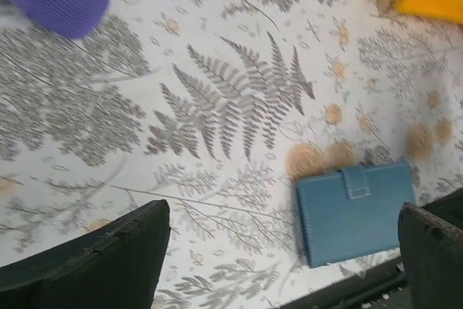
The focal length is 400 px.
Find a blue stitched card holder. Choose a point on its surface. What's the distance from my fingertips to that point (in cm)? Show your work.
Where the fingertips would meet: at (280, 208), depth ≈ 14.9 cm
Blue stitched card holder: at (353, 199), depth ≈ 34.2 cm
Forward = object depth − fingertip depth = 34.2 − 14.9 = 19.3 cm
Right of the fingertips ≈ 6.0 cm
Down from the fingertips ≈ 1.7 cm
Distance = √(forward² + right² + down²) = √(19.3² + 6.0² + 1.7²) = 20.3 cm
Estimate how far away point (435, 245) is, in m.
0.109
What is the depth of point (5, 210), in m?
0.246
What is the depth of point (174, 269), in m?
0.297
